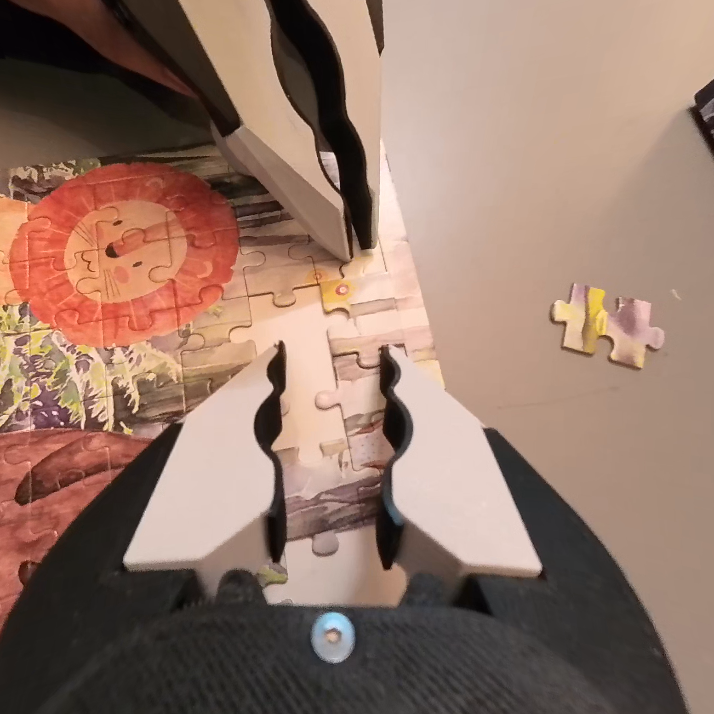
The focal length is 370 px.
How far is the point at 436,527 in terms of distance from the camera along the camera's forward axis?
0.07 meters

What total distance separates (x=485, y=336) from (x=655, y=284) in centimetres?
8.3

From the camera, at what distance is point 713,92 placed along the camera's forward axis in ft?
0.65

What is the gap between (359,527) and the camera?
13.9 centimetres

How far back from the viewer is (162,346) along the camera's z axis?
153 millimetres

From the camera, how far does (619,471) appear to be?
6.03 inches

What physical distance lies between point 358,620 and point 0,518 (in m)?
0.16

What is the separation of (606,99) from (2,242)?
30.0 centimetres

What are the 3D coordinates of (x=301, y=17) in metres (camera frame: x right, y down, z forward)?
(-0.019, -0.107, 0.125)

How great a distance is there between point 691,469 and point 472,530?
144 mm

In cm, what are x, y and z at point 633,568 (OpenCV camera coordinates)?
(10.4, 8.2, 14.3)

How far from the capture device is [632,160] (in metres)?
0.20

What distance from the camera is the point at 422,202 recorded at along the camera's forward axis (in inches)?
7.19

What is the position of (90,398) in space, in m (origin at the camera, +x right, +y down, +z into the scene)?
(-0.110, 0.018, 0.144)

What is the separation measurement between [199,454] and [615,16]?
0.30 m

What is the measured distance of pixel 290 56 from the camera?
0.14 meters

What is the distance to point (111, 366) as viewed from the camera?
0.489ft

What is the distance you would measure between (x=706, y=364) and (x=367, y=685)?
0.20 meters
